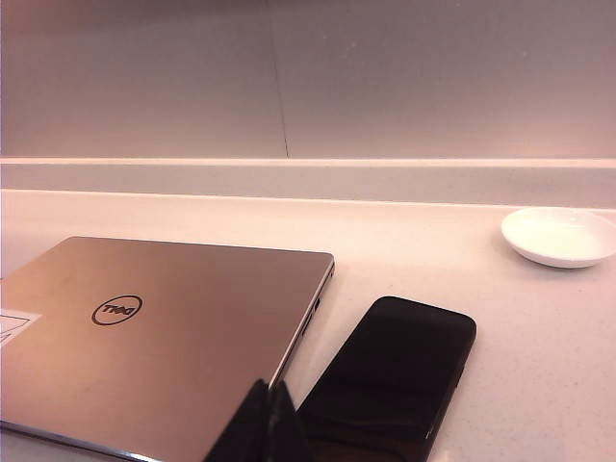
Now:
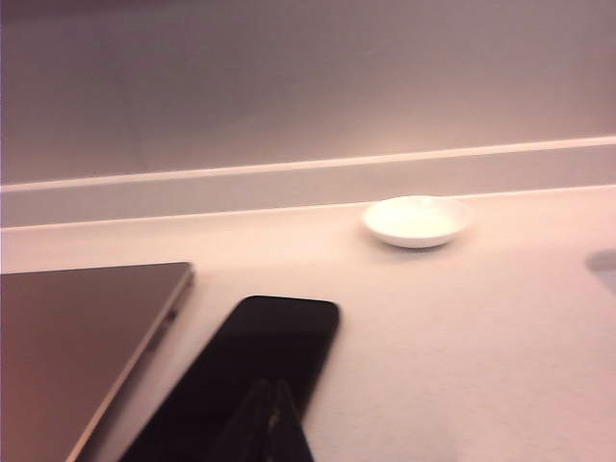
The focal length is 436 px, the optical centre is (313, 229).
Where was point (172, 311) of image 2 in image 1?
[318, 299]
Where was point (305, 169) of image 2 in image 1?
[442, 168]
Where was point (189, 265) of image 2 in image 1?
[332, 256]
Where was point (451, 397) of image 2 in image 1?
[587, 433]
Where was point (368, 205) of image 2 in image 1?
[505, 212]
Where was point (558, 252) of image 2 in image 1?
out of view
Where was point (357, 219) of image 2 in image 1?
[494, 227]
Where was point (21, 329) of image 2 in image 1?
[199, 298]
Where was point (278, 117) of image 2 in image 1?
[421, 115]
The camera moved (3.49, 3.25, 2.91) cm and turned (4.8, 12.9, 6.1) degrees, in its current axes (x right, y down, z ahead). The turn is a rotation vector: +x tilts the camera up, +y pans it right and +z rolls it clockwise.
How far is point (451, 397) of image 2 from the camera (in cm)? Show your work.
Match in image 1: (587, 433)
Lens distortion: small
With the camera's turn undone = (587, 433) rotated by (-4.8, -12.9, -6.1) degrees = (492, 430)
Shift in x = 492 - 451 = 41 px
Pixels from centre = 492 - 313 = 179 px
Depth = (focal length * move right - pixels from centre * move ahead) / shift = (436 * 3.49 - 179 * 2.91) / 41 = (1521.64 - 520.89) / 41 = 1000.75 / 41 = 24.4 cm
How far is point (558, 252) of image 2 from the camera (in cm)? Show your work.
Match in image 1: out of view, so can't triangulate
Estimated depth ≈ 37.6 cm
